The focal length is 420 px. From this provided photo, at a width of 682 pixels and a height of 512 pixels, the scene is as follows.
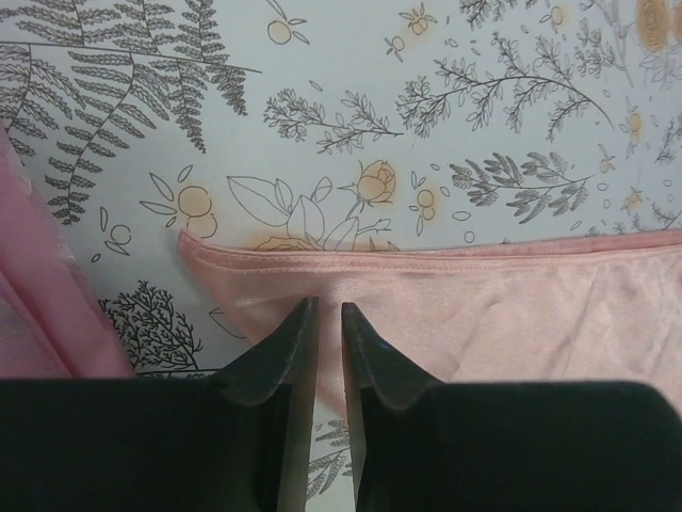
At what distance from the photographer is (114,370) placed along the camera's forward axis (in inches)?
4.71

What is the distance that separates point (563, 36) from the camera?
0.718 feet

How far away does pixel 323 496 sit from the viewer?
0.554ft

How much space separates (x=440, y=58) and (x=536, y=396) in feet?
0.591

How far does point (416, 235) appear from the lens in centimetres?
18.1

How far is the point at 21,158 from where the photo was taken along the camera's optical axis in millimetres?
114

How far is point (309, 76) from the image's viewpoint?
152mm

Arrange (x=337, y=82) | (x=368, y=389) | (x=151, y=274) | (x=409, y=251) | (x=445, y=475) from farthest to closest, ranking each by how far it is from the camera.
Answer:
(x=409, y=251) > (x=337, y=82) > (x=151, y=274) > (x=368, y=389) > (x=445, y=475)

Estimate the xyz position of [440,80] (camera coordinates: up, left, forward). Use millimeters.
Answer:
(78, -47, 181)

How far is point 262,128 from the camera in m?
0.145

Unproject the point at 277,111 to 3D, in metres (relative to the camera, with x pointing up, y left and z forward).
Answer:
(0.052, 0.020, 0.148)

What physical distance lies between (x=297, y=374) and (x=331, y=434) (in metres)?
0.095

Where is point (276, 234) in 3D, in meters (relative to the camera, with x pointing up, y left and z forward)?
(0.009, 0.020, 0.151)

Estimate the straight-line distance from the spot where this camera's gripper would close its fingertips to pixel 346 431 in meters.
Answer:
0.058

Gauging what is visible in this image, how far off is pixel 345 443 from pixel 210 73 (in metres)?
0.148

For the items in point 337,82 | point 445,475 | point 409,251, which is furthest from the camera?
point 409,251

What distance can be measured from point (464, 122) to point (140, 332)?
159mm

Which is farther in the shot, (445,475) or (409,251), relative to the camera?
(409,251)

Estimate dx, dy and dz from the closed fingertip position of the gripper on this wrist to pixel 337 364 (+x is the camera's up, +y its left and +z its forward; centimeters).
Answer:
(-2.3, -0.3, 1.6)

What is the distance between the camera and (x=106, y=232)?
0.409 ft

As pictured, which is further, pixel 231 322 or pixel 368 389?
pixel 231 322

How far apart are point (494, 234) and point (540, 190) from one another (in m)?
0.041

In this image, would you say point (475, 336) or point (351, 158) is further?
point (475, 336)

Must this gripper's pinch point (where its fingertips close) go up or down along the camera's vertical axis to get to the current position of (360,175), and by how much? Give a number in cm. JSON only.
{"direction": "up", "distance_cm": 5.1}

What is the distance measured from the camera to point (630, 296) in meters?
0.260

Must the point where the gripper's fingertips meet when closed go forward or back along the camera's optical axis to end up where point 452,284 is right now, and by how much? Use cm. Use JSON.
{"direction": "forward", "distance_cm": 4.0}

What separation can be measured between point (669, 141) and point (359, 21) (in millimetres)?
250
